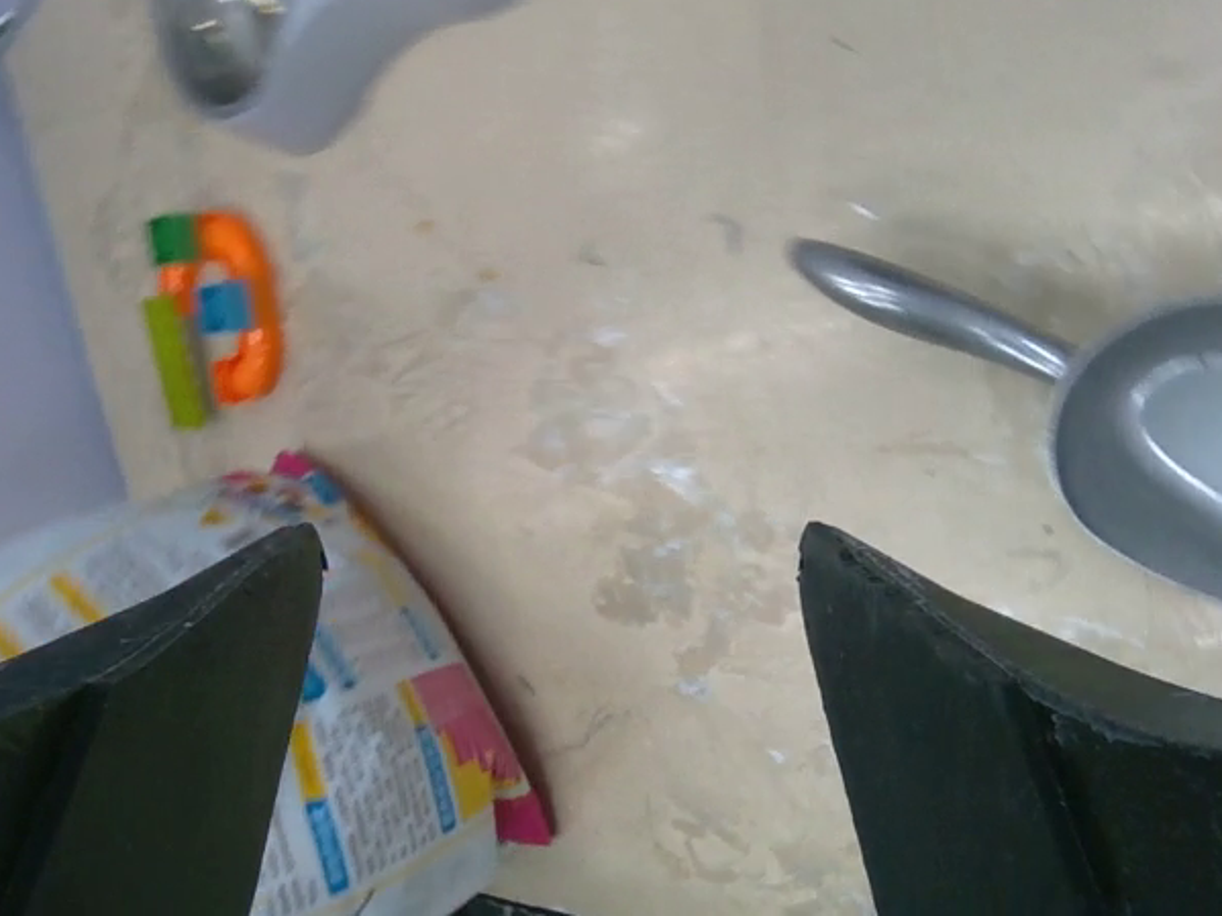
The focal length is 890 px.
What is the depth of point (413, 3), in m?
0.40
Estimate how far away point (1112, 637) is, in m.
0.30
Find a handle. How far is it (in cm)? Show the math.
Location: (929, 313)
Opposite edges: (790, 256), (1065, 366)
Size in the image = sqrt((1065 - 790)^2 + (366 - 256)^2) = 296 px
True size ≈ 8.9 cm
Depth = focal length * true size / size in the image = 890 * 8.9 / 296 = 26.8 cm
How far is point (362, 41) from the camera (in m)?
0.43
